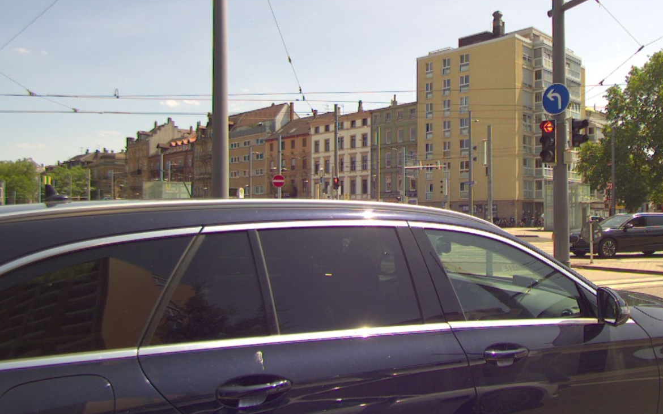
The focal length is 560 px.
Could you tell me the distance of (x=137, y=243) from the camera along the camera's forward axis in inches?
72.2

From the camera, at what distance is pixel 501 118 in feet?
221

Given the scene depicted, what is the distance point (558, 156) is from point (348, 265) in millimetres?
75263

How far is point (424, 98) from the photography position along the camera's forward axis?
251ft

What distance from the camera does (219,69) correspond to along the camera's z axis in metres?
9.37

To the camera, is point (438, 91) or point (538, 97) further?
point (438, 91)

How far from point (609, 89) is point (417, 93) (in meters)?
25.0

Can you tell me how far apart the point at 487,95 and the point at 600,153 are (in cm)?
1546

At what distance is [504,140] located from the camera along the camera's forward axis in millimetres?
67088

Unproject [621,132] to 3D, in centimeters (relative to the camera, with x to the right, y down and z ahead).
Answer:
(3431, -840, 6312)

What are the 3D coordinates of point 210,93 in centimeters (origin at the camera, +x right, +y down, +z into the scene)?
(-195, -179, 935)

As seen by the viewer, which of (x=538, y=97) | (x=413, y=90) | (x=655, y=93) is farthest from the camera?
(x=413, y=90)

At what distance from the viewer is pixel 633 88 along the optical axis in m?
62.1

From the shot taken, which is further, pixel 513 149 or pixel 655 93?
pixel 513 149

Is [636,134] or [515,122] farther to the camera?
[515,122]

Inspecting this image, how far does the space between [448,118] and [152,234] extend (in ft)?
244

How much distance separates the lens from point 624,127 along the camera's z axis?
6343cm

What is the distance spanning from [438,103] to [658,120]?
27.3m

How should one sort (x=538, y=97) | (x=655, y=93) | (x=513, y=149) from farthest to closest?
(x=513, y=149)
(x=655, y=93)
(x=538, y=97)

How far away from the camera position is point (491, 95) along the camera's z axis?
68592mm

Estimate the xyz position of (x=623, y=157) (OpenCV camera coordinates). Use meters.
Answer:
(33.89, -5.47, 61.81)

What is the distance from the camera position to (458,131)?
72.5 meters

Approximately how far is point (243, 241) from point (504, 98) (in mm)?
69790
